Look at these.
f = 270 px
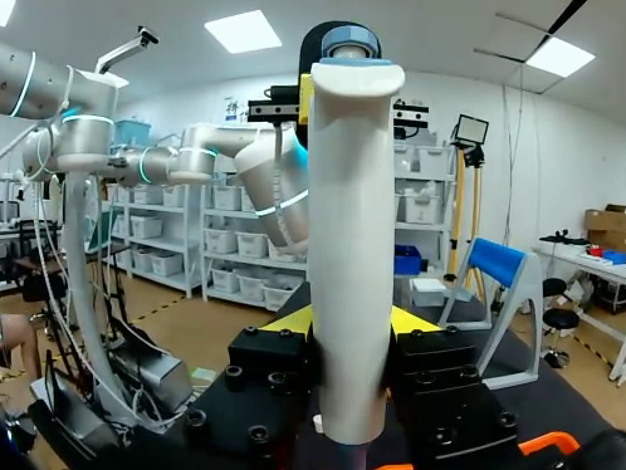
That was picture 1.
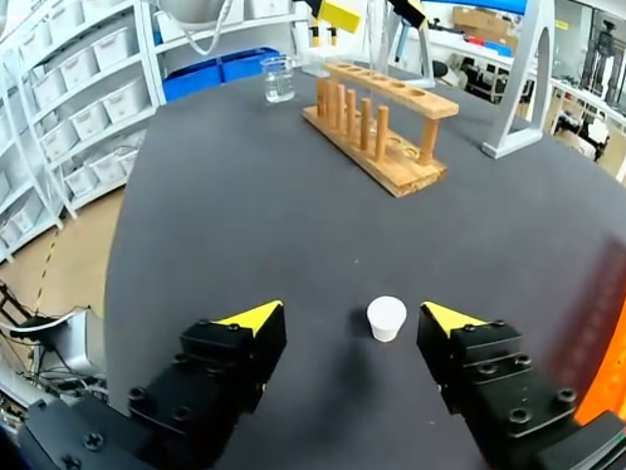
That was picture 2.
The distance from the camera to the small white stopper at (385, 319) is 0.4 feet.
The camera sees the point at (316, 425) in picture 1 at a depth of 1.0 feet.
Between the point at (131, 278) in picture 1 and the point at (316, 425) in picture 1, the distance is 11.9 feet.
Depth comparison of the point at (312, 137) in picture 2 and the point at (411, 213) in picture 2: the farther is the point at (312, 137) in picture 2.
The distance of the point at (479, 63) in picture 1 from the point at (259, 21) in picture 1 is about 7.2 feet.
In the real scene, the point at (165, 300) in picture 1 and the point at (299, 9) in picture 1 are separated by 9.9 feet, point to point.
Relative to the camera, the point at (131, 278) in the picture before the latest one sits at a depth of 9.7 feet.
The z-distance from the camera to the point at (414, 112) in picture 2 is 1.3 feet.
